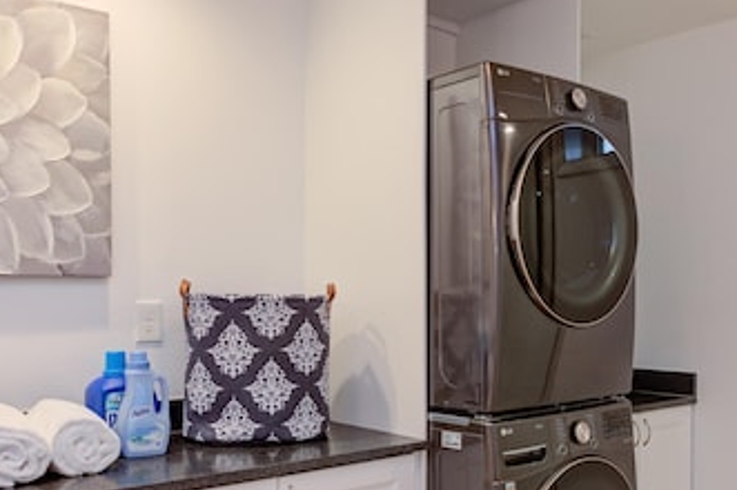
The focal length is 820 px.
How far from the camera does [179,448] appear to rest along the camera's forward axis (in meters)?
2.11

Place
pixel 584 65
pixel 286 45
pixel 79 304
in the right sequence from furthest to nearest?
pixel 584 65 → pixel 286 45 → pixel 79 304

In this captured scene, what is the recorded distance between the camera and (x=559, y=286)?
218 centimetres

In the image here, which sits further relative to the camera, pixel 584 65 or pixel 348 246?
pixel 584 65

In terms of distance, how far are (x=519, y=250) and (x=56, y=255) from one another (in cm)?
118

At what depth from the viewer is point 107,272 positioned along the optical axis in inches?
88.8

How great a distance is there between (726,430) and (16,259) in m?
2.44

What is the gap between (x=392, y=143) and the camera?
234 cm

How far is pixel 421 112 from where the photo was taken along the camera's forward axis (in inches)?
88.7

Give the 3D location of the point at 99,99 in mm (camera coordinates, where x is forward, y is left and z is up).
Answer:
(2270, 701, 376)

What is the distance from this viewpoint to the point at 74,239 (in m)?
2.20

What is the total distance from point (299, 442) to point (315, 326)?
310mm

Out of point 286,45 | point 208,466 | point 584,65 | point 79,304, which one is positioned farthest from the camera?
point 584,65

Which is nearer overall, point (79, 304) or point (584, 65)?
point (79, 304)

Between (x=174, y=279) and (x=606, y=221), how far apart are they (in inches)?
49.4

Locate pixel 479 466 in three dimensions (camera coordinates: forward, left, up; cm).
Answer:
(204, -29, -57)

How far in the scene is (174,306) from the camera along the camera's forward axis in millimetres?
2400

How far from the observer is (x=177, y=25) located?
8.13ft

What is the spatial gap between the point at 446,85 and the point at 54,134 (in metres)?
1.01

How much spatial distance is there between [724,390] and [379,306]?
1.47 metres

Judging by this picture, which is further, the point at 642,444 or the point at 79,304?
the point at 642,444

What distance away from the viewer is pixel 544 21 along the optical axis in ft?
9.01

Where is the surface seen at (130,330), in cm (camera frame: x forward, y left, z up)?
(232, 65, -24)
